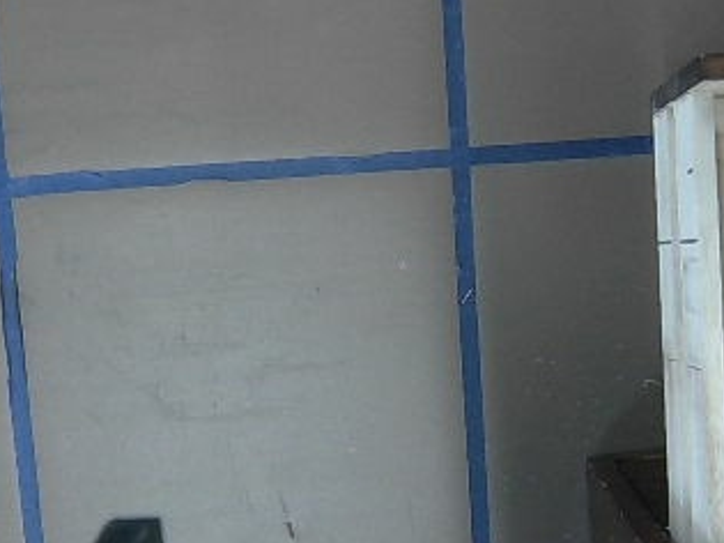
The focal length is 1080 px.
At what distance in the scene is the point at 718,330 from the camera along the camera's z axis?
40.0 centimetres

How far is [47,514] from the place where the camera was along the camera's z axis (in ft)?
1.915

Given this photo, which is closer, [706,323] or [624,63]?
[706,323]

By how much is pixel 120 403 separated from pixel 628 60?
32.1 centimetres

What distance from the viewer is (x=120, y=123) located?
1.845ft

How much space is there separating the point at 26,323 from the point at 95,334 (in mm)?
37

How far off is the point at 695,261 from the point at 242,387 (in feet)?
0.864

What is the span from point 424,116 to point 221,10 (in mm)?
117

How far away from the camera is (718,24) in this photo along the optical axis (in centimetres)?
54.7

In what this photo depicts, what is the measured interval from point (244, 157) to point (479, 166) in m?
0.122

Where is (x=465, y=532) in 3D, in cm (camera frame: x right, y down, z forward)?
(5.6, 14.0, 57.7)

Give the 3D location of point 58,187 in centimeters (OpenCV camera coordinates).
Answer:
(-15.7, -4.4, 56.7)

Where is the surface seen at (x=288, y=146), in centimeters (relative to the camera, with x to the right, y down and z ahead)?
(-3.8, -6.5, 56.1)

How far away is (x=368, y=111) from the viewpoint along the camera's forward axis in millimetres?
557

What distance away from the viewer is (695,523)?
1.372 feet

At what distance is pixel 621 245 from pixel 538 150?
6.6 cm

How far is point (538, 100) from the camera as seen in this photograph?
554 mm

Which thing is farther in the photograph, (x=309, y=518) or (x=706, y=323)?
(x=309, y=518)

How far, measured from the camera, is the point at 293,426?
1.886ft

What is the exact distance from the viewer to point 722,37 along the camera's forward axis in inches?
21.55
